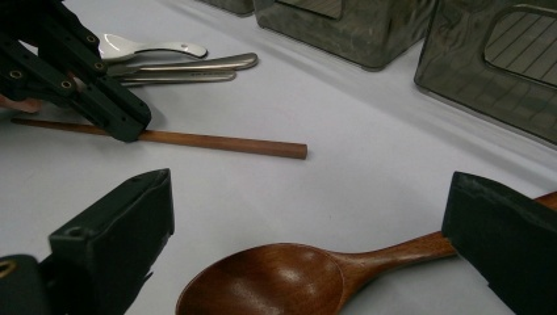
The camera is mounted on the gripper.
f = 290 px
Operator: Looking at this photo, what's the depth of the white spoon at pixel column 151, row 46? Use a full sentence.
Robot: The distance from the camera to the white spoon at pixel column 151, row 46 comes out to 0.270m.
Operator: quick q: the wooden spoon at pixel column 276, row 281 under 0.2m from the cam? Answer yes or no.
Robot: Yes
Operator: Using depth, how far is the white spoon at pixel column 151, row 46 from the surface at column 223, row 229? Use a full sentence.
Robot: The straight-line distance between the white spoon at pixel column 151, row 46 and the surface at column 223, row 229 is 0.211m.
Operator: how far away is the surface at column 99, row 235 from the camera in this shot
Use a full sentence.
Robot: From the lens, the surface at column 99, row 235 is about 0.052m away.
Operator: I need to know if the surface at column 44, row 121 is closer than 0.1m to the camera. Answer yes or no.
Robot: No
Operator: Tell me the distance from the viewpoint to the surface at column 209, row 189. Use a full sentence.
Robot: The distance from the camera to the surface at column 209, row 189 comes out to 0.164m.
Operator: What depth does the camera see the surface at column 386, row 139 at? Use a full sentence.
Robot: The surface at column 386, row 139 lies at roughly 0.168m from the camera.
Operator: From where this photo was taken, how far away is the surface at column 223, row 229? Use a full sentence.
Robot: The surface at column 223, row 229 appears at a camera distance of 0.146m.
